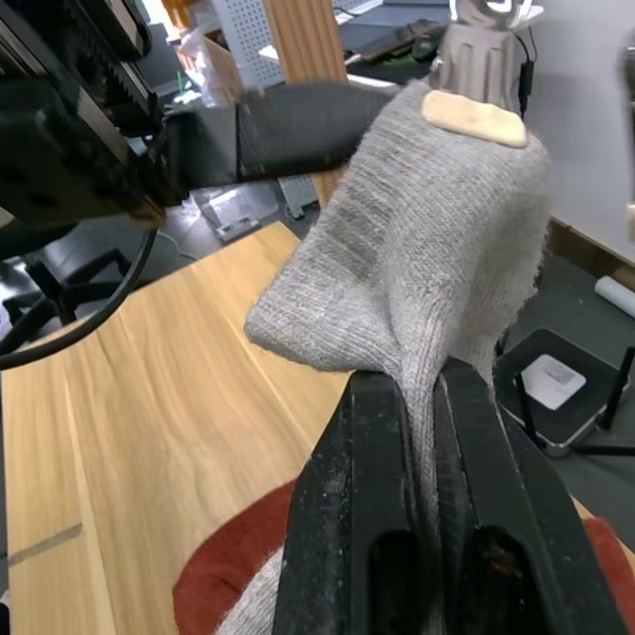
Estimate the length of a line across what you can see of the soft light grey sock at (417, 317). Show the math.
True span ≈ 4.6 cm
Edge pixels: (283, 268), (493, 345)
Apparent span = √((493 − 283)² + (345 − 268)²) = 224 px
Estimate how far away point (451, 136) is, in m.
0.100
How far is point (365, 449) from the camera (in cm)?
6.8
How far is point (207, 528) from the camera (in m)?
0.303
